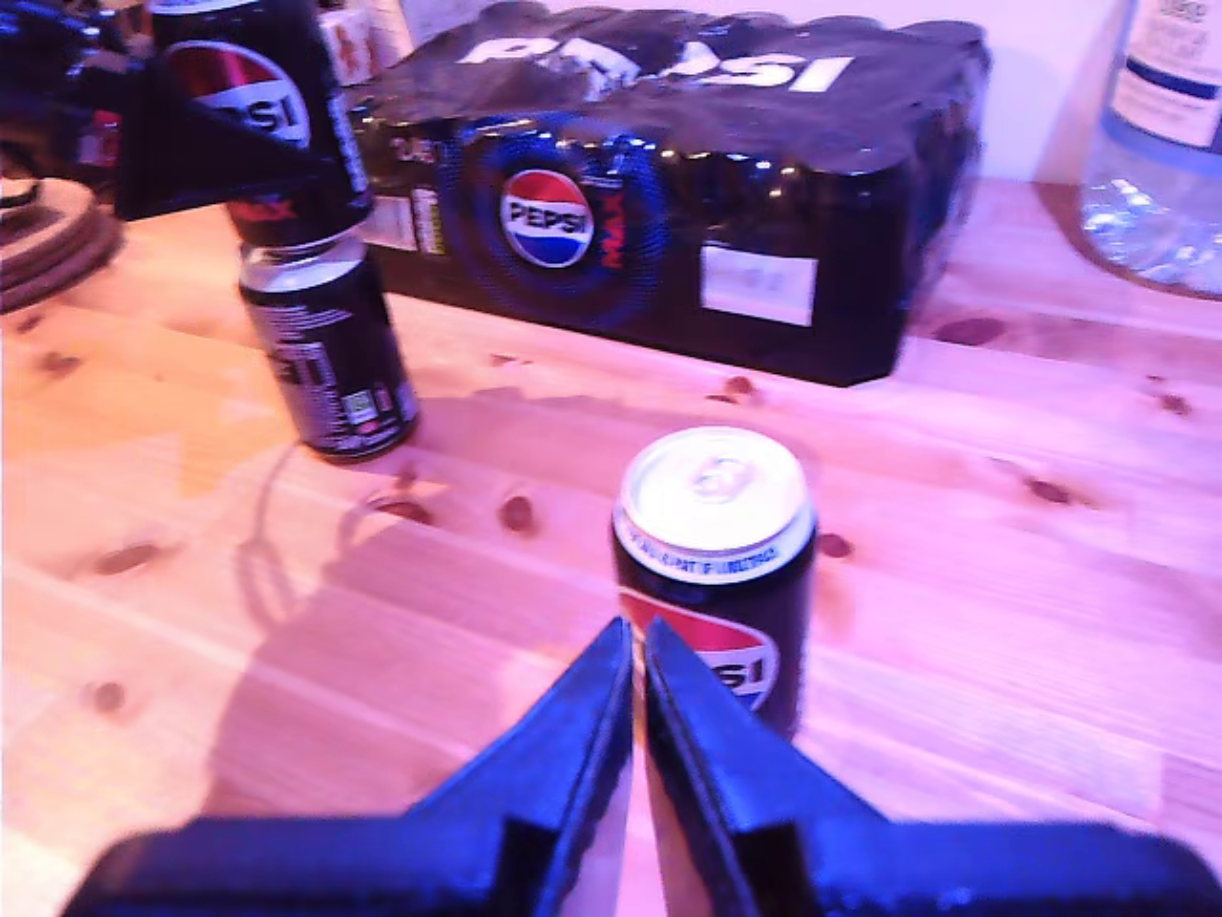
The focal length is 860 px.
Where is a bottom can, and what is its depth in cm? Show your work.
Pixel: (715, 514)
Opposite edges: (618, 570), (810, 586)
Span in pixels = sqrt((810 - 618)^2 + (586 - 570)^2) = 193 px
Actual span ≈ 5.7 cm
Distance = focal length * actual span / span in pixels = 860 * 5.7 / 193 = 25.4 cm
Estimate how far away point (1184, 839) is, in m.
0.28
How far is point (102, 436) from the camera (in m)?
0.50
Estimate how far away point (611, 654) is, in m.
0.12
